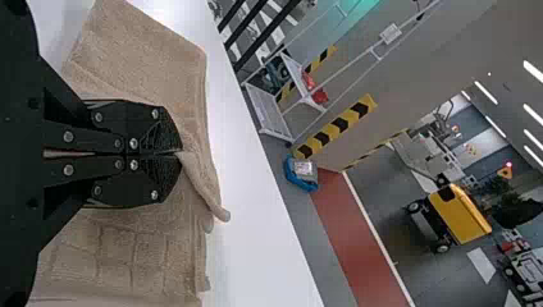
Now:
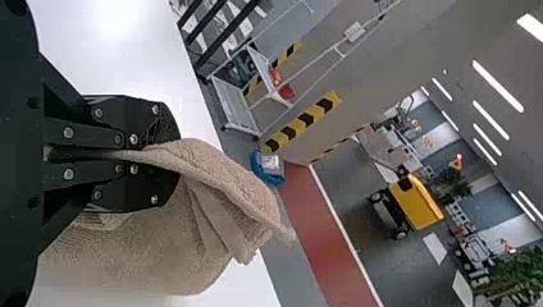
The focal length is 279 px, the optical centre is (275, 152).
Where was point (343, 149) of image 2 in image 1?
[378, 156]
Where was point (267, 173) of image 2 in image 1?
[300, 179]
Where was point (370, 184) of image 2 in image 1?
[407, 194]
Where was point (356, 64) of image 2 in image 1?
[393, 67]
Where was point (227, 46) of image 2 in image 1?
[260, 54]
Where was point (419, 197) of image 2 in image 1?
[462, 208]
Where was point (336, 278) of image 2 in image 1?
[372, 290]
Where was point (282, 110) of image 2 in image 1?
[315, 115]
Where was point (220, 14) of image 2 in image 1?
[253, 24]
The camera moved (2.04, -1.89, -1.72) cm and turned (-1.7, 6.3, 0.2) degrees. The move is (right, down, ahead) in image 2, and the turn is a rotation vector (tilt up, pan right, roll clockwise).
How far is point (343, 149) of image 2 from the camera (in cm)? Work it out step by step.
Match in image 1: (378, 156)
Lens distortion: small
Without the rotation = (378, 156) rotated by (1.7, -6.3, -0.2) degrees = (344, 147)
Shift in y = 147 - 149 = -2 px, too small to triangulate
Depth ≈ 484.0 cm
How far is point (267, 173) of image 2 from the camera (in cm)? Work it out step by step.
Match in image 1: (300, 179)
Lens distortion: small
Without the rotation = (300, 179) rotated by (1.7, -6.3, -0.2) degrees = (269, 171)
Shift in x = 269 - 267 = 2 px, too small to triangulate
Depth ≈ 216.3 cm
